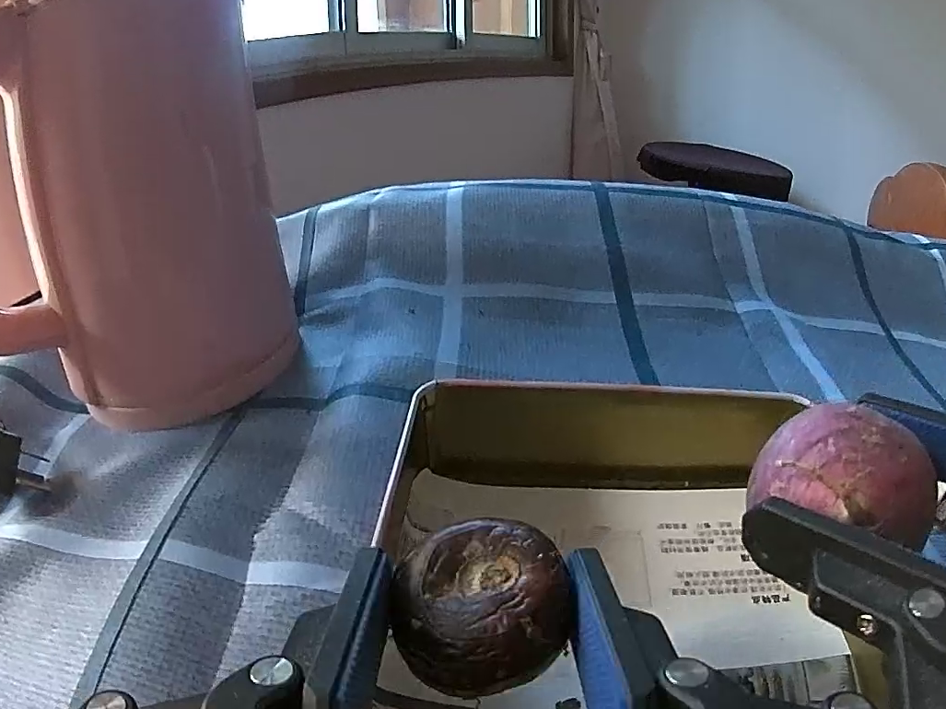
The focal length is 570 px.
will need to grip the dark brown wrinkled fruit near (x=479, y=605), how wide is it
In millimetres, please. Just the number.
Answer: 37
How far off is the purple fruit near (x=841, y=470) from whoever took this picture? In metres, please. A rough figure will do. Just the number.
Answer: 0.10
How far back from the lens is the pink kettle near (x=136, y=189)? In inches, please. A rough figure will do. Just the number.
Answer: 8
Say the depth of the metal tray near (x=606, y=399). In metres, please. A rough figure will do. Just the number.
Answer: 0.20
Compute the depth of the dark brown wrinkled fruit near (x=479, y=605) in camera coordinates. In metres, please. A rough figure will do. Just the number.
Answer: 0.10
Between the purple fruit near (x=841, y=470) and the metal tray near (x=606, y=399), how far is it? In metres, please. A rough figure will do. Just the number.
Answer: 0.10
